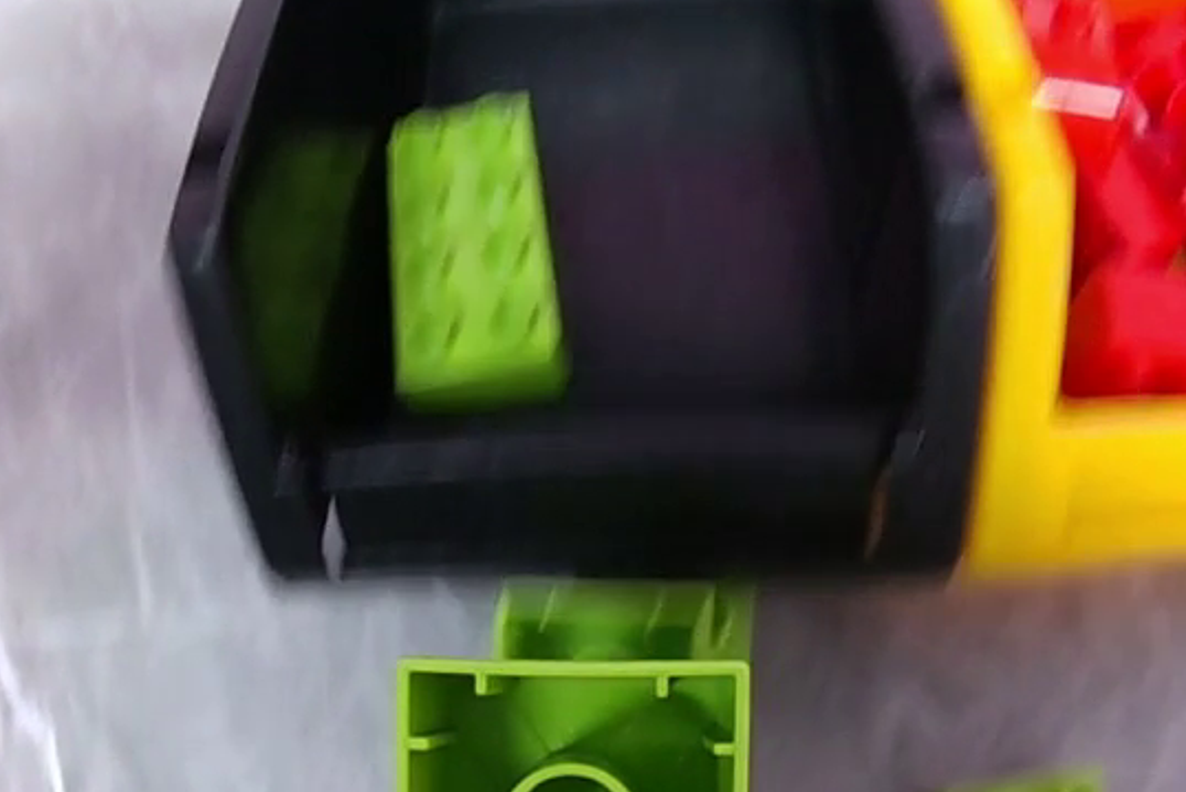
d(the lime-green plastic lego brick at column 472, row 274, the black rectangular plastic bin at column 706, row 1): 11.1 cm.
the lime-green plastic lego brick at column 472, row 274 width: 3.2 cm.
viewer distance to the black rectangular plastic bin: 22.0 cm.
